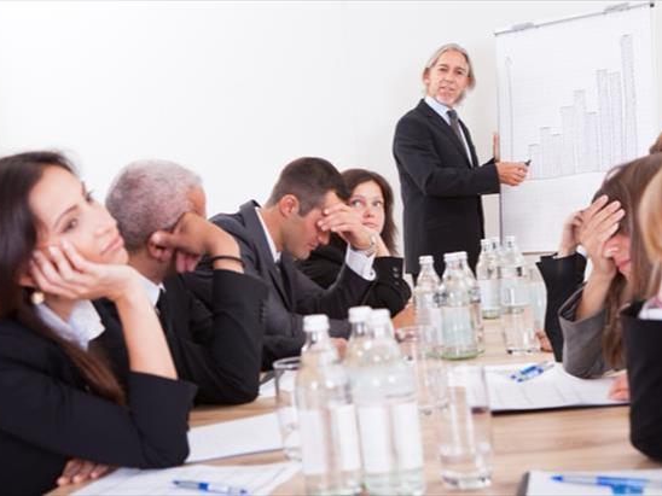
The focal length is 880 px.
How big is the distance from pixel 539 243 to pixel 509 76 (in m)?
0.87

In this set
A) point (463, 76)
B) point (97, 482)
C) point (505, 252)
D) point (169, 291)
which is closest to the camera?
point (97, 482)

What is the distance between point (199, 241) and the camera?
6.47ft

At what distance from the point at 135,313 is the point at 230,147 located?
3.61 m

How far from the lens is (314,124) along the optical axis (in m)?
4.88

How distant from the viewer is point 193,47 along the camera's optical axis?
4.96 meters

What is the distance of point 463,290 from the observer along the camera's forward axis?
2.06m

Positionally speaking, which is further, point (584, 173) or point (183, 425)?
point (584, 173)

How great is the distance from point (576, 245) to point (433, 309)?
1.32 feet

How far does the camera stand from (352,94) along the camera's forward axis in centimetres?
483

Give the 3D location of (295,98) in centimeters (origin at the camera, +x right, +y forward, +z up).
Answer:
(-20, 489, 84)

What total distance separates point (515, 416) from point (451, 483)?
13.4 inches

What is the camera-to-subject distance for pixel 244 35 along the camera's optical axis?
4.90m

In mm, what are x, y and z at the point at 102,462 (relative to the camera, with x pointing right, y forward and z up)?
(-348, 1327, -327)

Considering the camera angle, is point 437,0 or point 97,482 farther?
point 437,0

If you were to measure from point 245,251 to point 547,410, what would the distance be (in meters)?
1.23

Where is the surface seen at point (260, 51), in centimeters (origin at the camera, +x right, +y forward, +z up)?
(-40, 489, 110)

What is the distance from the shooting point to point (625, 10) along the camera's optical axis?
168 inches

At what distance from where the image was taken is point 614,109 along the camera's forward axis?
4.29m

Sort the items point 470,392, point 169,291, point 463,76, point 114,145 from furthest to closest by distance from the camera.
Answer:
1. point 114,145
2. point 463,76
3. point 169,291
4. point 470,392

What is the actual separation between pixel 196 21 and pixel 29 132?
122 centimetres

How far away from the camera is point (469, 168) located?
4.13 m

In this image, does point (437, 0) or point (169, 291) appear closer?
point (169, 291)
